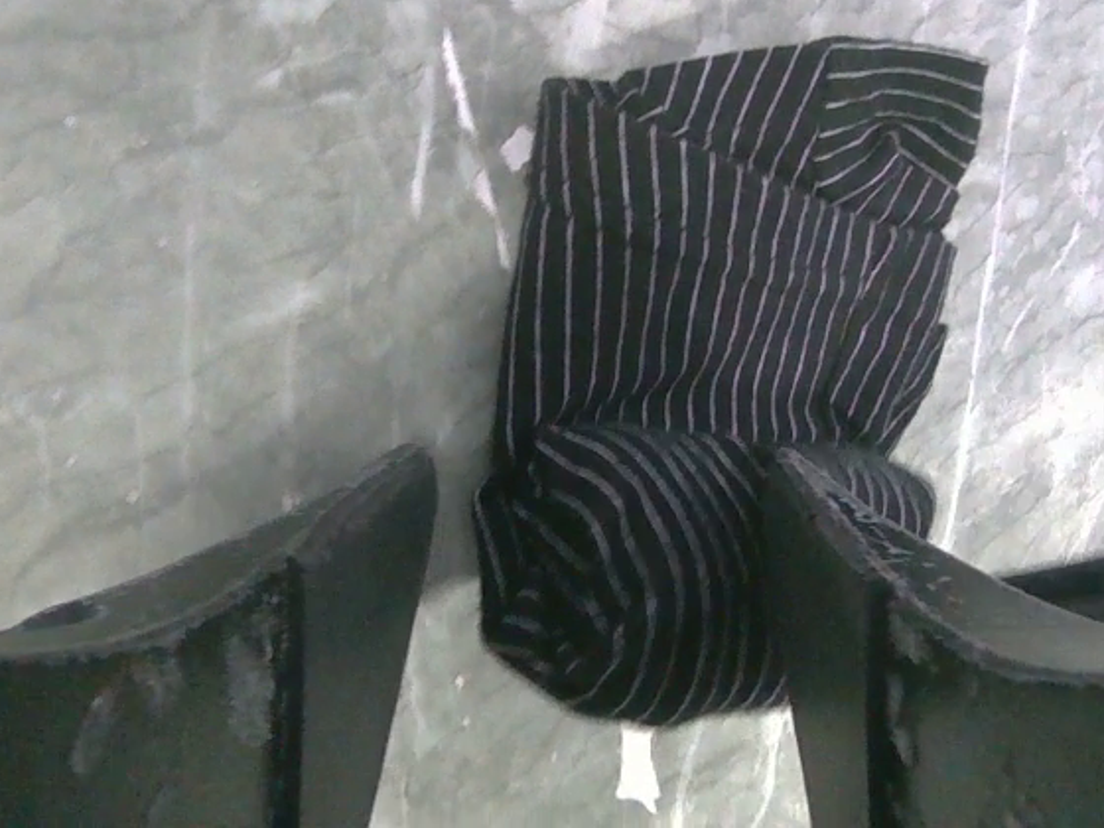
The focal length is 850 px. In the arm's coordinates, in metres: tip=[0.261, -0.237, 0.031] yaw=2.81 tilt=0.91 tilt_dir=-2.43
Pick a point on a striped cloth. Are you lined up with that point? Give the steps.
Striped cloth: at (732, 267)
Going straight down, the gripper lands at: (593, 459)
Gap right in the image ≈ 0.028 m
Gap up in the image ≈ 0.033 m
Image right, in the arm's axes = (cos(yaw), sin(yaw)) = (cos(2.81), sin(2.81)) = (-0.946, 0.326)
Image up, in the arm's axes = (-sin(yaw), cos(yaw)) = (-0.326, -0.946)
Move = gap right × image right + gap up × image up = 0.028 × (-0.946, 0.326) + 0.033 × (-0.326, -0.946) = (-0.037, -0.022) m
Target = tip + move = (0.261, -0.237) + (-0.037, -0.022) = (0.224, -0.259) m
Length of the move = √((-0.037)² + (-0.022)²) = 0.043 m
Lined up (within 0.02 m)? 0.043 ≥ 0.02, so no
